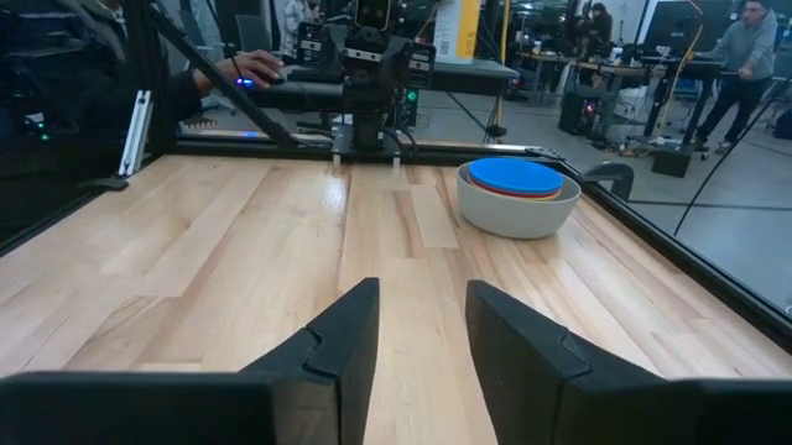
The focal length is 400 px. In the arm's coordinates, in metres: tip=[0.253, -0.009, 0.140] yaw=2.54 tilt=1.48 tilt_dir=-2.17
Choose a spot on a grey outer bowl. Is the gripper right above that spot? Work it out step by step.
Grey outer bowl: at (510, 216)
Spot straight below the gripper: below the image
Gap right in the image ≈ 0.138 m
Gap up in the image ≈ 0.351 m
Image right, in the arm's axes = (cos(yaw), sin(yaw)) = (cos(2.54), sin(2.54)) = (-0.824, 0.566)
Image up, in the arm's axes = (-sin(yaw), cos(yaw)) = (-0.566, -0.824)
Move = gap right · image right + gap up · image up = 0.138 · (-0.824, 0.566) + 0.351 · (-0.566, -0.824) = (-0.312, -0.211) m
Target = tip + move = (0.253, -0.009) + (-0.312, -0.211) = (-0.059, -0.220) m
Distance to move = √((-0.312)² + (-0.211)²) = 0.377 m
Lined up (within 0.02 m)? 0.377 ≥ 0.02, so no
